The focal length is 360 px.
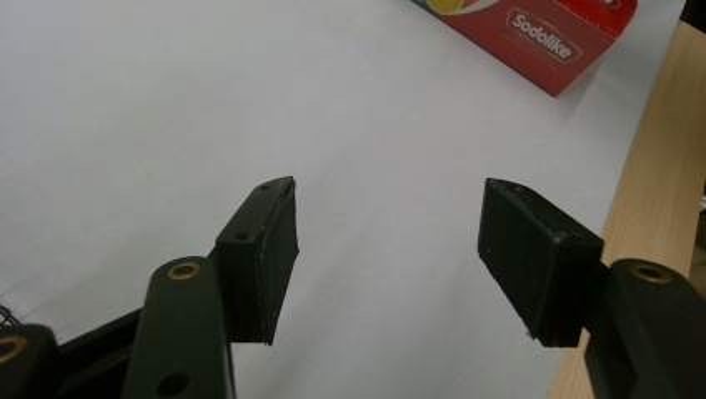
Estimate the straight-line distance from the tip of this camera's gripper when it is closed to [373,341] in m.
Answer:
0.082

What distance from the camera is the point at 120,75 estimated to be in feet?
0.640

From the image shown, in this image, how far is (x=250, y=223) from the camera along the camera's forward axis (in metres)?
0.080

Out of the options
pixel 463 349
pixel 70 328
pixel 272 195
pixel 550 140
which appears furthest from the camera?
pixel 550 140

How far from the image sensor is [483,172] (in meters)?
0.216

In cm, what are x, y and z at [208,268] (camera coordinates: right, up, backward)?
(-2.9, -1.4, -7.2)

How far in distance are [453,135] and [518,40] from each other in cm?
8.7

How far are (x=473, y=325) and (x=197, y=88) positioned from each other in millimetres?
193

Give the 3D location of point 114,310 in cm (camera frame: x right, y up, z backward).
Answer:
(-9.9, -4.6, -14.9)

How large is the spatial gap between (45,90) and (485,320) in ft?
0.824

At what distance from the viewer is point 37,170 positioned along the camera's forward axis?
0.166 meters

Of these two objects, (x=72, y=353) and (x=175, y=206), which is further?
(x=175, y=206)

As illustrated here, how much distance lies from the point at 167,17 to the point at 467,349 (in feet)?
0.826

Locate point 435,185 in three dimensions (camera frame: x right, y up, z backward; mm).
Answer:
(47, 8, -205)

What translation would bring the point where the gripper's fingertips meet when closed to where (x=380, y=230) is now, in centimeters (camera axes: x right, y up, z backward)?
(0.4, -1.4, -7.6)

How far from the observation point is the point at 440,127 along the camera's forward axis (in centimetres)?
22.3

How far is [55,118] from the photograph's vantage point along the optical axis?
17.8cm

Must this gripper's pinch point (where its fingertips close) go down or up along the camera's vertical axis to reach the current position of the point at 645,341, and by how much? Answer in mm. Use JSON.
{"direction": "down", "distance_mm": 19}

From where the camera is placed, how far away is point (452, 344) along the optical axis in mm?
170

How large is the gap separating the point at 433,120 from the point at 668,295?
0.175 m

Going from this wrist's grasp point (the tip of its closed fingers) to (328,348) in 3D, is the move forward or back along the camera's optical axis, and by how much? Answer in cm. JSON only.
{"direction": "forward", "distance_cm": 4.8}

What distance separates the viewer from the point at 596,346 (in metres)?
0.070

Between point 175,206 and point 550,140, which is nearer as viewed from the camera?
point 175,206

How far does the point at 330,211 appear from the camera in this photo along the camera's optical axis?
186mm

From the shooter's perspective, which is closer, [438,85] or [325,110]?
[325,110]

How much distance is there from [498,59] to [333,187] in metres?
0.163

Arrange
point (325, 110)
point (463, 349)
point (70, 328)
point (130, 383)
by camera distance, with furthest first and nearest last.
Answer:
1. point (325, 110)
2. point (463, 349)
3. point (70, 328)
4. point (130, 383)
